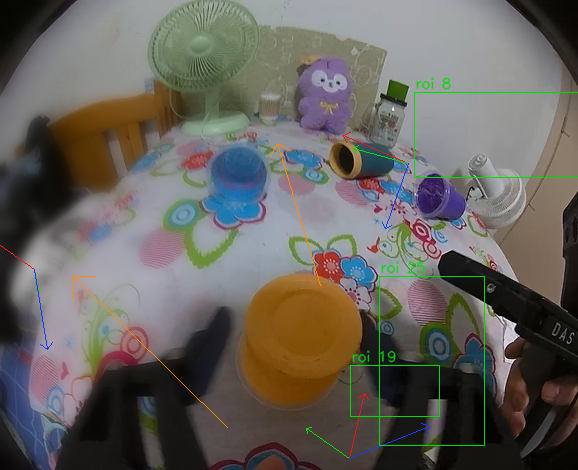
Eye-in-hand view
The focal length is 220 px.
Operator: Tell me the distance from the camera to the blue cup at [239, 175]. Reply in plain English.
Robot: Roughly 0.286 m.
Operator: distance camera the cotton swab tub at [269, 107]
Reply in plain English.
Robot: The cotton swab tub at [269, 107] sits about 0.492 m away.
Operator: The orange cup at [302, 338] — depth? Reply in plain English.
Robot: Roughly 0.089 m.
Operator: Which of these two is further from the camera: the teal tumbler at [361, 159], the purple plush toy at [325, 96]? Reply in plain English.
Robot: the purple plush toy
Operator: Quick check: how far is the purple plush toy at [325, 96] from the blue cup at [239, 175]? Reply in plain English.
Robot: I'd say 0.345 m.
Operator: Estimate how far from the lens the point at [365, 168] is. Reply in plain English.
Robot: Somewhere near 0.320 m.
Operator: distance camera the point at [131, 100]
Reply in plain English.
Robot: The camera is 0.398 m from the point at [131, 100].
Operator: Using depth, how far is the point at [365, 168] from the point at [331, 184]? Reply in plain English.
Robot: ~0.064 m
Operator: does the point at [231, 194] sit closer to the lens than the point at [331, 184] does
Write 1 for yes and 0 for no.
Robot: 1
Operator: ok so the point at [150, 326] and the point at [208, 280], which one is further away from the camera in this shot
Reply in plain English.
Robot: The point at [208, 280] is further.
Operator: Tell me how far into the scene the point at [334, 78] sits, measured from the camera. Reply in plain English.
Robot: The point at [334, 78] sits about 0.418 m away.
